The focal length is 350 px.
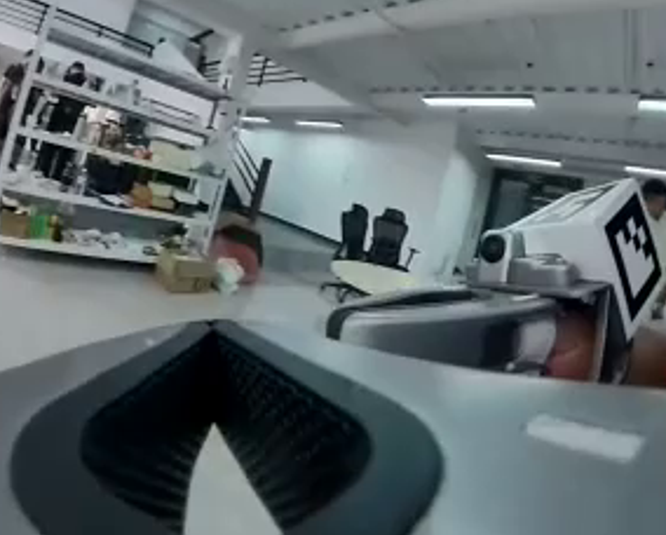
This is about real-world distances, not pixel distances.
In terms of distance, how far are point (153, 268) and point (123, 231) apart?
1.545ft

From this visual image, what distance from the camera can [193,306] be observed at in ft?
9.252

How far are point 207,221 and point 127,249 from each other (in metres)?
0.813

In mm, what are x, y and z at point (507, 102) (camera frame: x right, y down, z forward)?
(1841, -1499, 3390)

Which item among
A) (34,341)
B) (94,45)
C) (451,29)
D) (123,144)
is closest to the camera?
(34,341)

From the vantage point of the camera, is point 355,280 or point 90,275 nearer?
point 355,280

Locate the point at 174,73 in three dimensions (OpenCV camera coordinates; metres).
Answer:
(-1.302, -1.644, 2.529)

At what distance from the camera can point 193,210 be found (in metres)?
3.104

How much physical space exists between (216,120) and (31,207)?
6.773 feet

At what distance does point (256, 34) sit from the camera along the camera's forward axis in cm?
333.1

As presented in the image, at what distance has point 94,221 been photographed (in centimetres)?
277.0

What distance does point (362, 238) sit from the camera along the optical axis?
14.165ft

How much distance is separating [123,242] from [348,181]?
4417 mm

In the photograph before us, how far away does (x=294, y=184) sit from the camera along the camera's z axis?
280.02 inches

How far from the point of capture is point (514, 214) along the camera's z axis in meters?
6.339

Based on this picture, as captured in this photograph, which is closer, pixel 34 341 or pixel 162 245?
pixel 34 341

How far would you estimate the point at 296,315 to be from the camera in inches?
139.67

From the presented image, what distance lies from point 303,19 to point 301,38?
0.743 ft

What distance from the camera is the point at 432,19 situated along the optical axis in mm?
2517

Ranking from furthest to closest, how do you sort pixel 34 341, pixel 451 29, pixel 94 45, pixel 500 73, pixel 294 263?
1. pixel 294 263
2. pixel 500 73
3. pixel 451 29
4. pixel 94 45
5. pixel 34 341

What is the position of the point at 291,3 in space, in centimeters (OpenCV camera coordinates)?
(-24.0, -251.1, 284.8)

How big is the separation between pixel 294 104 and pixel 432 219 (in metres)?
3.058

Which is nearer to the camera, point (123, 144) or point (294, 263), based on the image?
point (123, 144)
